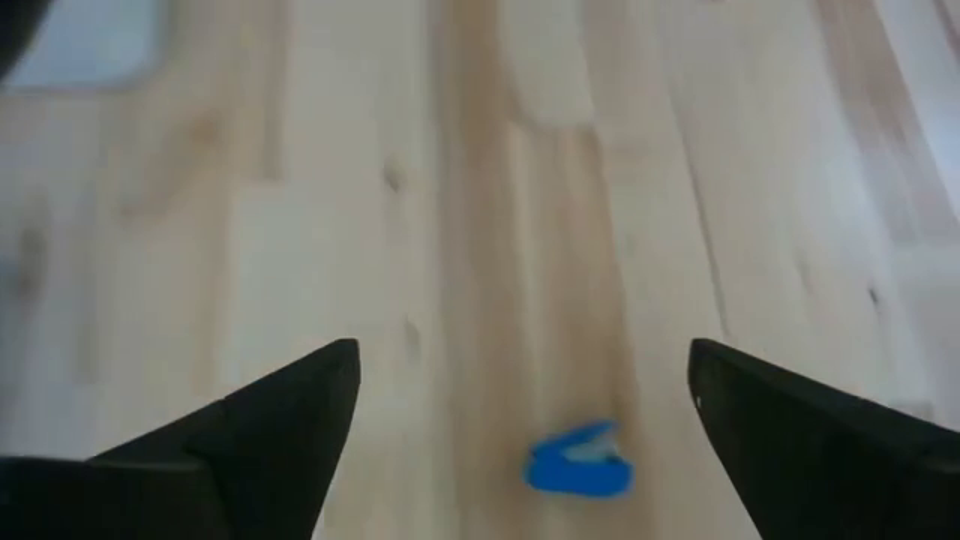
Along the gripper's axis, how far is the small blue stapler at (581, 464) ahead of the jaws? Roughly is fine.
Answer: 5 cm
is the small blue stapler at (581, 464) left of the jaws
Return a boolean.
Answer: False
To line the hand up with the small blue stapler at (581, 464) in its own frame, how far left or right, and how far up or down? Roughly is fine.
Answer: Right 3 cm and down 7 cm
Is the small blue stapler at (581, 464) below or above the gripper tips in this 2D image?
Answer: Below
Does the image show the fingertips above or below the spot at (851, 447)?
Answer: Above
